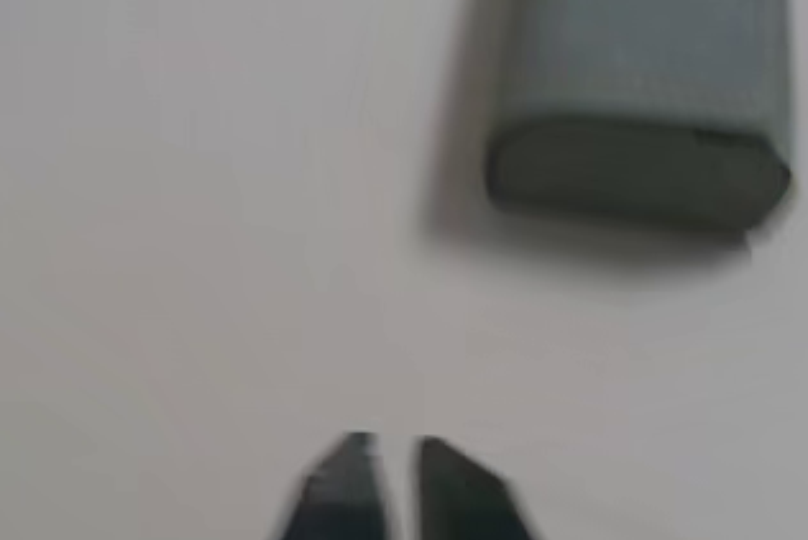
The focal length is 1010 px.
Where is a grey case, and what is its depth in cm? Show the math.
Location: (645, 83)
Opposite edges: (517, 16), (786, 16)
Apparent span = 786 − 517 = 269 px
True span ≈ 5.8 cm
Depth = focal length × true span ÷ apparent span = 1010 × 5.8 ÷ 269 = 21.8 cm
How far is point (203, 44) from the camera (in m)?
0.265
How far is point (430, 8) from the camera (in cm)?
26.9
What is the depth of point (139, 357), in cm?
21.8
